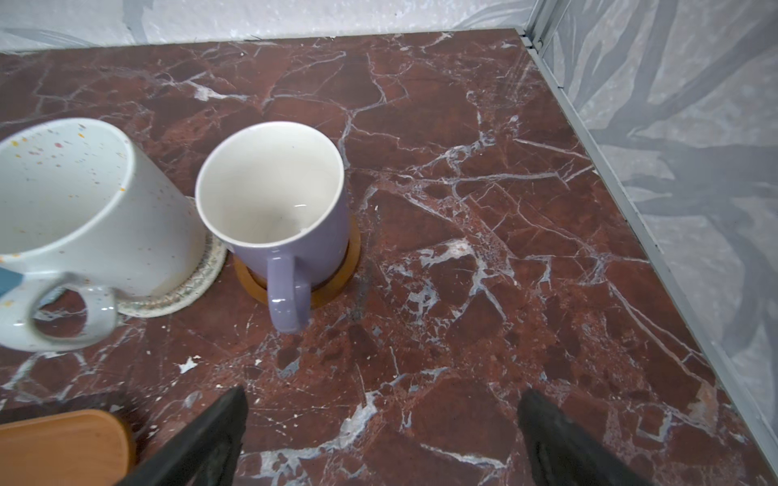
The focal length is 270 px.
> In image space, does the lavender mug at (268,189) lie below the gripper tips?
no
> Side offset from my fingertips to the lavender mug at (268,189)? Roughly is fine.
left 8 centimetres
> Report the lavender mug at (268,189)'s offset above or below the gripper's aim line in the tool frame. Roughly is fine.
up 3 centimetres
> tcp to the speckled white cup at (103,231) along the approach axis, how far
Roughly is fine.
around 7 centimetres
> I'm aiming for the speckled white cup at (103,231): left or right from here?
left
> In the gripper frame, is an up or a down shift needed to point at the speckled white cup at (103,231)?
up
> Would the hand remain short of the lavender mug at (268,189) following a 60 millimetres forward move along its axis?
yes
